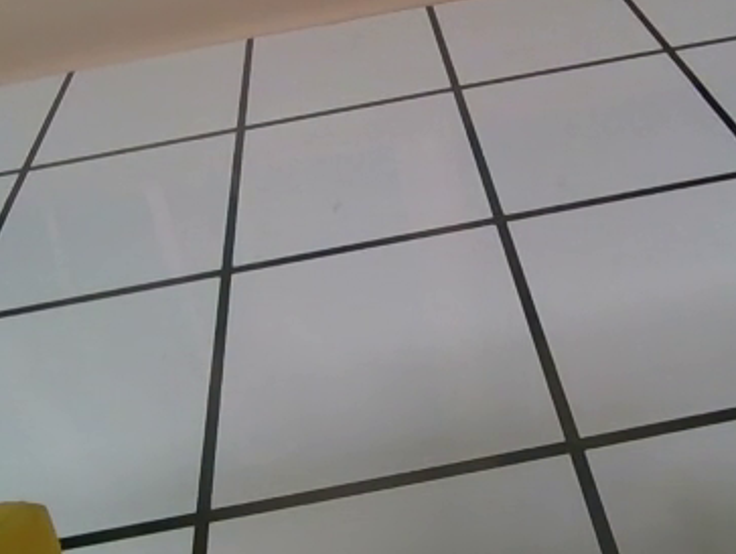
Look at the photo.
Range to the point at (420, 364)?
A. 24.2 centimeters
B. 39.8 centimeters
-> A
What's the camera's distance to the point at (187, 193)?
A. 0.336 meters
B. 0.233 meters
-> A
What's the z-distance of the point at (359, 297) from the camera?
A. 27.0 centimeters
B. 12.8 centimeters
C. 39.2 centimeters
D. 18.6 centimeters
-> A
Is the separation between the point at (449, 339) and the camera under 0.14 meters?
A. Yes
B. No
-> B
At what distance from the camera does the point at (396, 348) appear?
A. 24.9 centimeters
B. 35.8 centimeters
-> A
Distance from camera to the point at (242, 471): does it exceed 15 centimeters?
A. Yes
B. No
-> A
